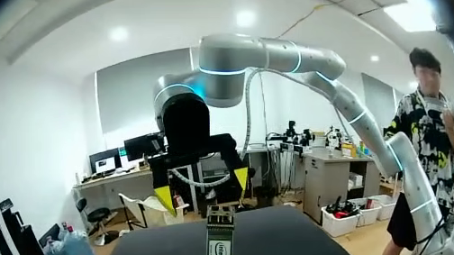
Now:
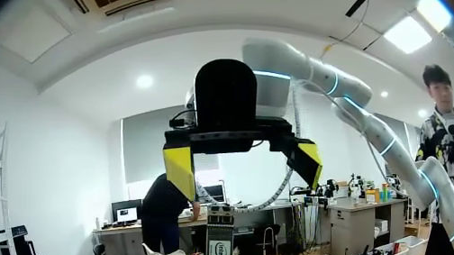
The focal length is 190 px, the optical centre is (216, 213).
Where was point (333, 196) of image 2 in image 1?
[309, 145]
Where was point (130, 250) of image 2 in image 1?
[110, 200]
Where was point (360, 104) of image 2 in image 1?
[331, 76]
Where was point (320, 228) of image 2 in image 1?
[294, 173]
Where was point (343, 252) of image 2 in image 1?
[316, 199]
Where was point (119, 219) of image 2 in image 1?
[98, 170]
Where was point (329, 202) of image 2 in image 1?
[304, 150]
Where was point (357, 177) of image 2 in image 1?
[335, 130]
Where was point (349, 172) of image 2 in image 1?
[327, 124]
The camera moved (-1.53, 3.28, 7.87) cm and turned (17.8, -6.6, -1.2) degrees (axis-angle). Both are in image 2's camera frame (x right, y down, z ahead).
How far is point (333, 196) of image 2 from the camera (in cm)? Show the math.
In image 1: (309, 145)
Lens distortion: too large to triangulate
Estimated depth: about 188.9 cm
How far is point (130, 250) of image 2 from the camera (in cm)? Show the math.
In image 1: (110, 200)
Lens distortion: too large to triangulate
Estimated depth: about 302.0 cm
